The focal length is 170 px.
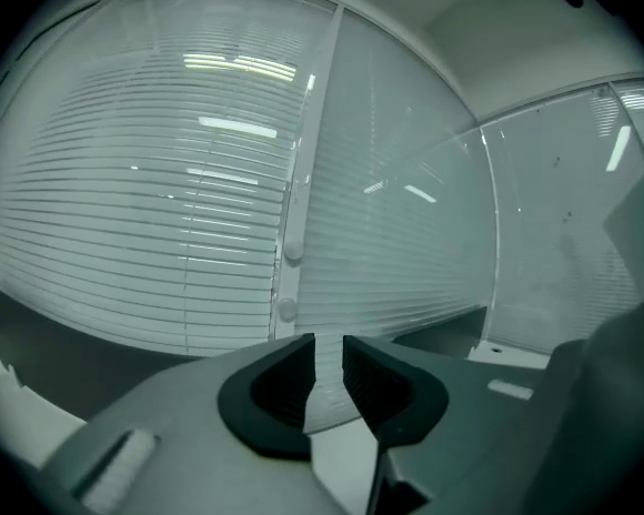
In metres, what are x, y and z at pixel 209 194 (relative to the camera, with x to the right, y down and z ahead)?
(-0.177, -0.098, 0.227)

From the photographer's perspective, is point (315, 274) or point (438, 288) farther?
point (438, 288)

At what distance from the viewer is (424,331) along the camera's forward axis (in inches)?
15.86

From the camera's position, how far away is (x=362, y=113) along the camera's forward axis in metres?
0.357

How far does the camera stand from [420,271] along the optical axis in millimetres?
442

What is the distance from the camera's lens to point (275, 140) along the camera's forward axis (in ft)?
0.873

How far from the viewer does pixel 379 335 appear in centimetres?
38.1

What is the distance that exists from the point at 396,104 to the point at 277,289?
66.8 cm

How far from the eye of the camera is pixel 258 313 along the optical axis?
26.5 cm

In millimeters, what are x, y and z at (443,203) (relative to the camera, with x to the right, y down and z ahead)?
(427, -190, 494)

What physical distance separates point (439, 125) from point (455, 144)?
5.62 inches

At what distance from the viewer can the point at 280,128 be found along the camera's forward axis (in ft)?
0.877

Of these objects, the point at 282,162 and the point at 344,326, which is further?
the point at 344,326

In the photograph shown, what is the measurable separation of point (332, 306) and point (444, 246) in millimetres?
452

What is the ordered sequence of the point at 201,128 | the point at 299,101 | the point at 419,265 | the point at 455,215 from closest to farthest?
the point at 201,128, the point at 299,101, the point at 419,265, the point at 455,215

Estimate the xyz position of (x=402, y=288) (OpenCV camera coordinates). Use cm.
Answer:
(21.2, 8.2, 41.2)

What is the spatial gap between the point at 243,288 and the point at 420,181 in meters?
0.545

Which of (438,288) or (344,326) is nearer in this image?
(344,326)

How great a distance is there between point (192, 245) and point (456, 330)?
0.812 metres

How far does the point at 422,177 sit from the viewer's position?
1.465ft

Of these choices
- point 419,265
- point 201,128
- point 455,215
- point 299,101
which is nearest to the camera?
point 201,128

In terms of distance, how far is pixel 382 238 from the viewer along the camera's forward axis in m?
0.382

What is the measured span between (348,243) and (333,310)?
0.140 metres
